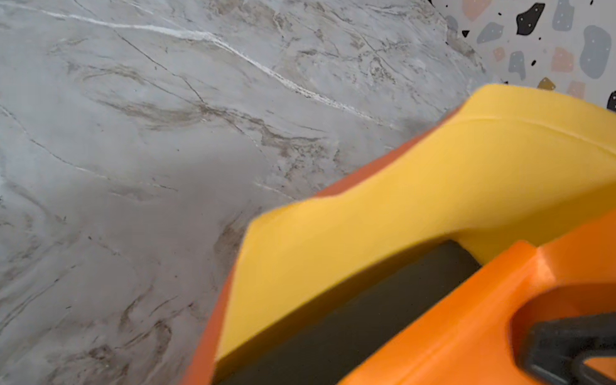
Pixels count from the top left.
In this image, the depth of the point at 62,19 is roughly 358 mm.
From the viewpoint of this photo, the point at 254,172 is 343 mm away.
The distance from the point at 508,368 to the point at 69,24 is 393 mm.
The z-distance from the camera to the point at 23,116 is 285 mm.
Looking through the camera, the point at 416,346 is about 109 mm away.
